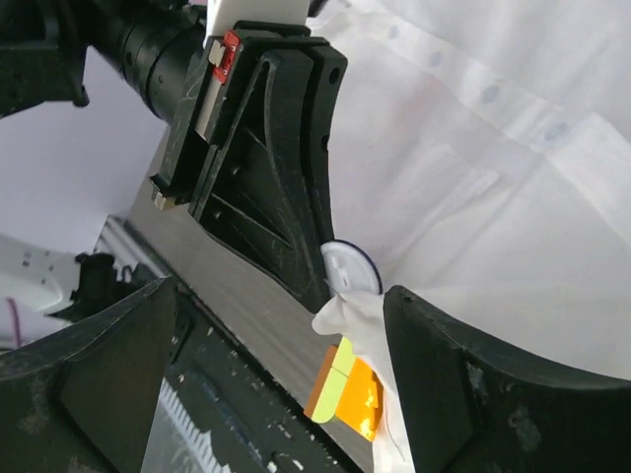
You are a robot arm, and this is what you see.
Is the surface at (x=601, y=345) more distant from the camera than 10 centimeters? yes
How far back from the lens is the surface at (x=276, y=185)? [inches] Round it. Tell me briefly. The depth of the surface at (x=276, y=185) is 8 inches.
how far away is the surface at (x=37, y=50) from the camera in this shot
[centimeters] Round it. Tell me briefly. The surface at (x=37, y=50) has a depth from the camera of 20 centimeters.
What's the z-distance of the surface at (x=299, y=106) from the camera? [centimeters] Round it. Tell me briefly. Along the camera's viewing axis, the surface at (x=299, y=106) is 19 centimeters out.
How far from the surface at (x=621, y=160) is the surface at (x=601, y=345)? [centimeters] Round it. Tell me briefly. The surface at (x=601, y=345) and the surface at (x=621, y=160) are 12 centimeters apart.
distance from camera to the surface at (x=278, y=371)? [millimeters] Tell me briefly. The camera sees the surface at (x=278, y=371) at a depth of 431 millimeters.
